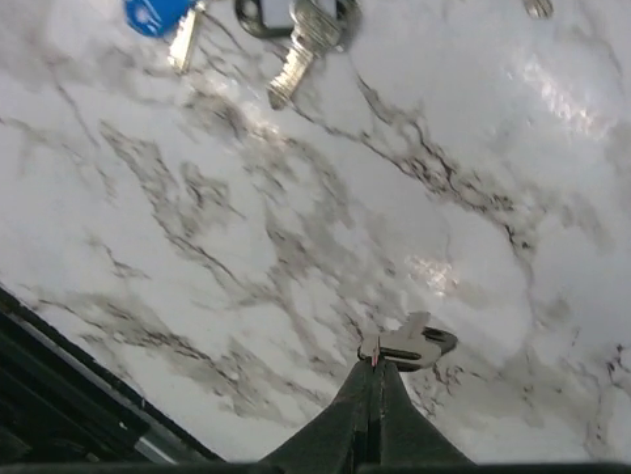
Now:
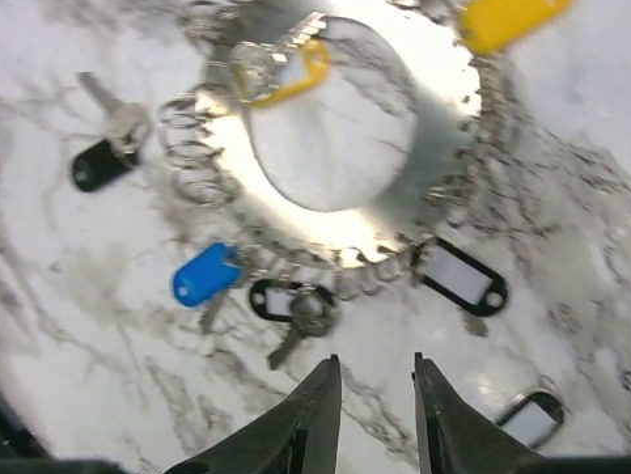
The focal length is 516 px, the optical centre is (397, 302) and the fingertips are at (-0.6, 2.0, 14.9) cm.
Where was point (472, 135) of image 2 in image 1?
out of view
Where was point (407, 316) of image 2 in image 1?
[448, 4]
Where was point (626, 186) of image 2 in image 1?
out of view
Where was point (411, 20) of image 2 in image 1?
out of view
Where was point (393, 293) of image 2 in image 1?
out of view
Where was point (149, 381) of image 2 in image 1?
[111, 156]
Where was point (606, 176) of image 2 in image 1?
out of view
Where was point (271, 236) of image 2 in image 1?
out of view
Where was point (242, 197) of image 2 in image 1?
out of view
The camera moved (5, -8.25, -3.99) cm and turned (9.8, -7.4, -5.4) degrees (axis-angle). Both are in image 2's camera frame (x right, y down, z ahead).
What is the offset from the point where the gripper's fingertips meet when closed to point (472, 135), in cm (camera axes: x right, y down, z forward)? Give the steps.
In image 1: out of view, so can't triangulate
Estimated depth ≈ 21.9 cm
Right of the camera = (x − centre x) × depth ÷ focal length = (472 − 397) × 21.9 ÷ 516 = 3.2 cm
Down from the camera = (y − centre y) × depth ÷ focal length = (135 − 302) × 21.9 ÷ 516 = -7.1 cm
Offset = (right, down, depth) − fingertips = (3.2, -7.1, 21.9) − (-0.6, 2.0, 14.9) = (3.8, -9.1, 7.0) cm
Would closing now pinch that exact spot? no
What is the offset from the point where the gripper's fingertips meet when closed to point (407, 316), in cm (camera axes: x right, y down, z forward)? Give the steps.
In image 1: (448, 4)
Lens distortion: small
With the camera's turn undone = (448, 4) rotated by (-9.8, 7.4, 5.4) degrees = (532, 115)
Disparity in y = 115 − 316 = -201 px
Pixels from centre = 115 − 302 = -187 px
Depth = (focal length × move down − pixels from centre × move ahead) ÷ disparity = (516 × (-8.25) − (-187) × (-3.99)) ÷ (-201) = (-4257 − 746.13) ÷ (-201) = -5003.13 ÷ (-201) = 24.9 cm
Right of the camera = (x − centre x) × depth ÷ focal length = (407 − 397) × 24.9 ÷ 516 = 0.5 cm
Down from the camera = (y − centre y) × depth ÷ focal length = (316 − 302) × 24.9 ÷ 516 = 0.7 cm
Offset = (right, down, depth) − fingertips = (0.5, 0.7, 24.9) − (-0.6, 2.0, 14.9) = (1.1, -1.3, 10.0) cm
Would closing now pinch that exact spot? no
